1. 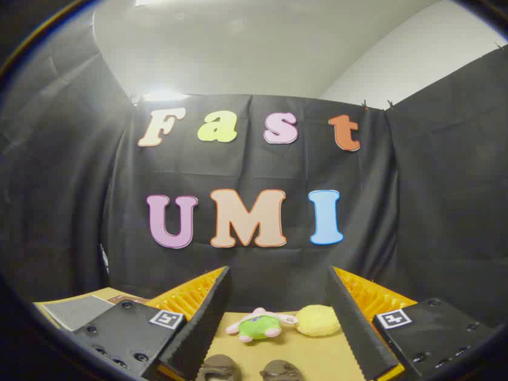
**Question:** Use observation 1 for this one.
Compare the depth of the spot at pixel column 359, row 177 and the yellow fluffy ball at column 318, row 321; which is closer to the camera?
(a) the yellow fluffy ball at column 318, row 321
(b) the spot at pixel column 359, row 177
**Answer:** (a) the yellow fluffy ball at column 318, row 321

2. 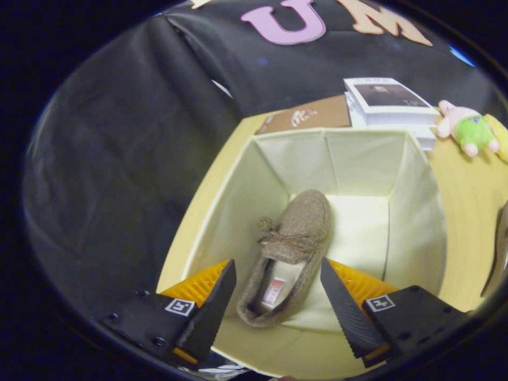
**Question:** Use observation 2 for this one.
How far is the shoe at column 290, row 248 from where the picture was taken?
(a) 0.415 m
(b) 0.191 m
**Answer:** (b) 0.191 m

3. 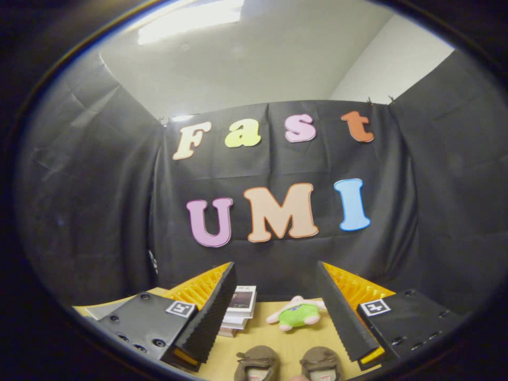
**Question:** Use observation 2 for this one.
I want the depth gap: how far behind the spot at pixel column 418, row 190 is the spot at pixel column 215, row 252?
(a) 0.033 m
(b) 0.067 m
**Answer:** (b) 0.067 m

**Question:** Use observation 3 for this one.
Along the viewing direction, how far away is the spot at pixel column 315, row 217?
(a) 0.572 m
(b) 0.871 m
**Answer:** (b) 0.871 m

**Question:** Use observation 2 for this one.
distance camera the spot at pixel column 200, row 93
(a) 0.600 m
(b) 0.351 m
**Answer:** (a) 0.600 m

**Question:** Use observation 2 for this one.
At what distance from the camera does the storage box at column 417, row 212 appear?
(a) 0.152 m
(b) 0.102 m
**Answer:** (b) 0.102 m

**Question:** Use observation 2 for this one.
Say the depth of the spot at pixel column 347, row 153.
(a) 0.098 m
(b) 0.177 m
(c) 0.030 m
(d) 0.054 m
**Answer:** (b) 0.177 m

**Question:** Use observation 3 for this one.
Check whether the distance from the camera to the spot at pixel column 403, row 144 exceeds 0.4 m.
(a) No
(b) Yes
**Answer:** (b) Yes

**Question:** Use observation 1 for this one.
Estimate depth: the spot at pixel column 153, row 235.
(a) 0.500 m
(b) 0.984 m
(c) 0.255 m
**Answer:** (b) 0.984 m

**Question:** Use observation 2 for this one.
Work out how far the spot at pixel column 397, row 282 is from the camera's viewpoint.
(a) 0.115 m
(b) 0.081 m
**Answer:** (a) 0.115 m

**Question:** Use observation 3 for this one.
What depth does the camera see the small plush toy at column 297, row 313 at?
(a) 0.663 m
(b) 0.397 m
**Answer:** (b) 0.397 m

